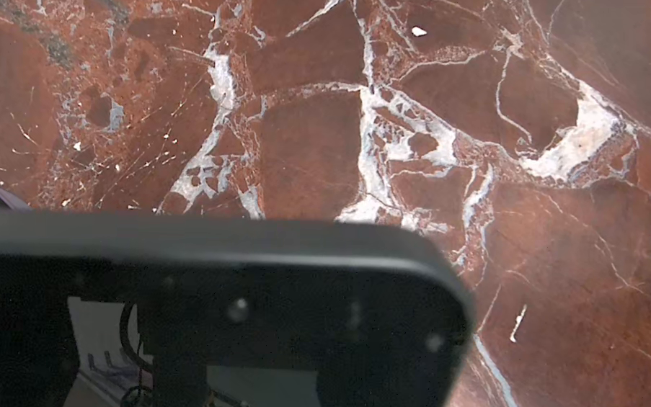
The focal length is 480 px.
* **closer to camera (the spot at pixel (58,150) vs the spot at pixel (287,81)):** spot at pixel (58,150)
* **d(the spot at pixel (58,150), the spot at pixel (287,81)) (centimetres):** 12.8
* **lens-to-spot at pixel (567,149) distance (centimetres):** 29.1
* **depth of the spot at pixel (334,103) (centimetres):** 27.0
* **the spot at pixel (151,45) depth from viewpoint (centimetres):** 25.7
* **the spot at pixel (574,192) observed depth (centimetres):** 28.4
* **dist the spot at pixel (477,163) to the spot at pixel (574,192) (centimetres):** 4.6
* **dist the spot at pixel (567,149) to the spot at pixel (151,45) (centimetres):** 22.3
